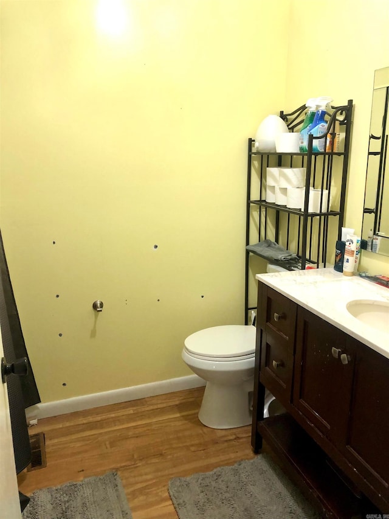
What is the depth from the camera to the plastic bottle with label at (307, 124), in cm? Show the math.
Opposite edges: (313, 97), (301, 152)
True span across the line of sight ≈ 26.2 cm
Span in the image = √((313 − 301)² + (152 − 97)²) = 56 px
Focal length ≈ 420 px
Depth = focal length × true span ÷ span in the image = 420 × 26.2 ÷ 56 = 196.5 cm
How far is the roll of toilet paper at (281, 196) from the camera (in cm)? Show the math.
Opposite edges: (281, 186), (280, 205)
True span across the line of sight ≈ 10.0 cm
Span in the image = √((281 − 280)² + (205 − 186)²) = 19 px
Depth = focal length × true span ÷ span in the image = 420 × 10.0 ÷ 19 = 221.1 cm
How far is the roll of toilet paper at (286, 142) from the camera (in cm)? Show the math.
Opposite edges: (275, 142), (299, 142)
True span across the line of sight ≈ 12.0 cm
Span in the image = 299 − 275 = 24 px
Depth = focal length × true span ÷ span in the image = 420 × 12.0 ÷ 24 = 210.0 cm
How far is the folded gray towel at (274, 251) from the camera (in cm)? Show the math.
Opposite edges: (245, 248), (296, 256)
True span across the line of sight ≈ 28.6 cm
Span in the image = √((296 − 245)² + (256 − 248)²) = 52 px
Depth = focal length × true span ÷ span in the image = 420 × 28.6 ÷ 52 = 231.0 cm
